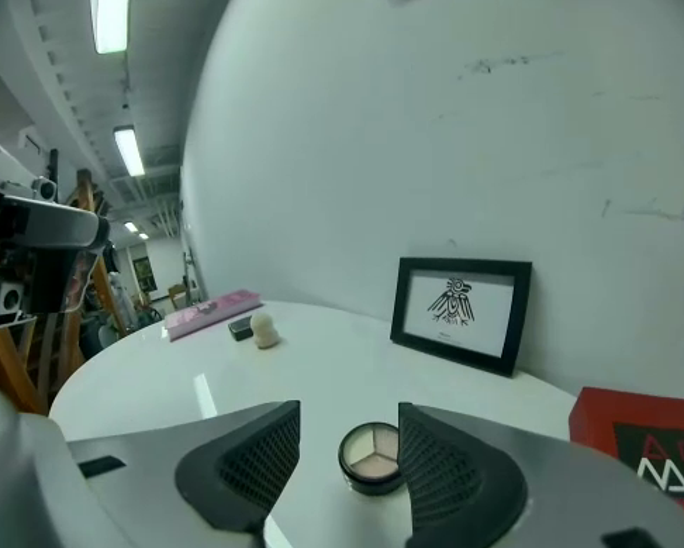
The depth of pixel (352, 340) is 30 centimeters.
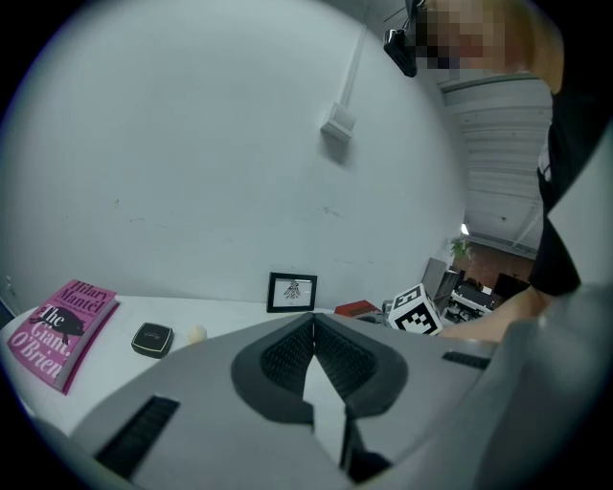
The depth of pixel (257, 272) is 38 centimeters.
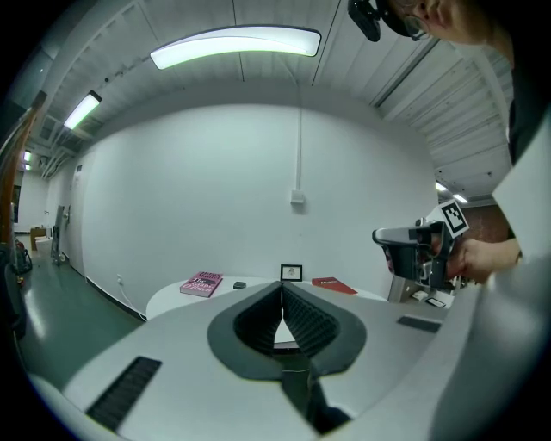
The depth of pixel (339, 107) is 98 centimeters.
